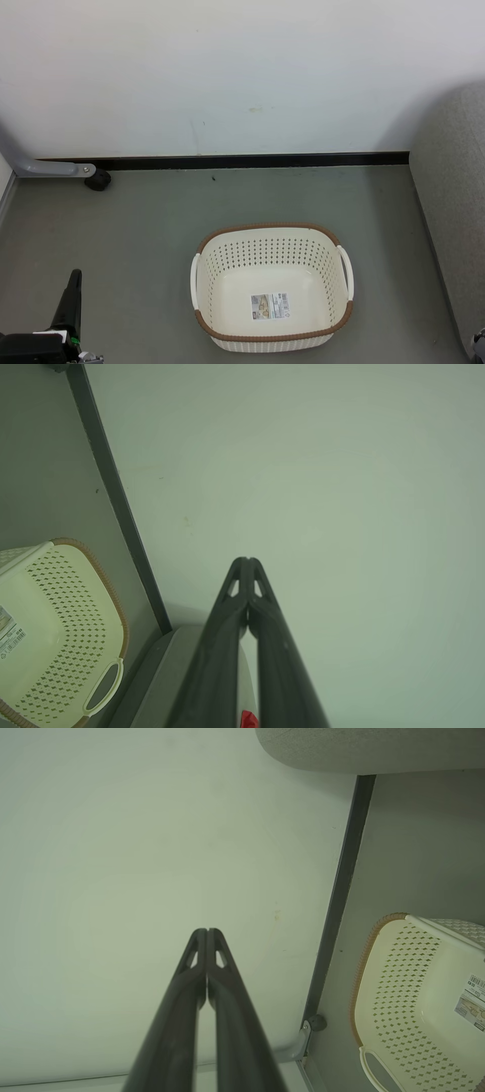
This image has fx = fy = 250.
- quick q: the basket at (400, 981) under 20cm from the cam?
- nope
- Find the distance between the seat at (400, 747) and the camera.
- 27.7cm
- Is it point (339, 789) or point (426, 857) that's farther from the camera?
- point (339, 789)
